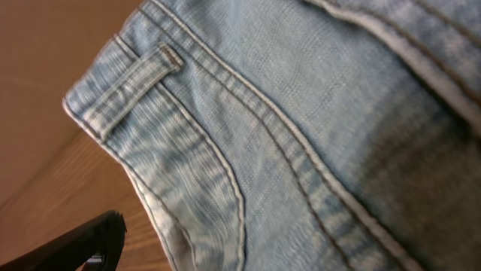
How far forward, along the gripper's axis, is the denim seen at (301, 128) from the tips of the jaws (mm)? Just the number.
8

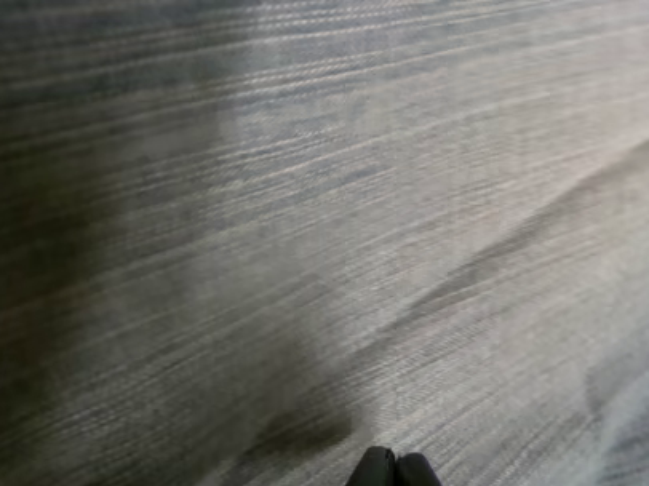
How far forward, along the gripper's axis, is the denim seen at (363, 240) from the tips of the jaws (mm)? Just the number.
21

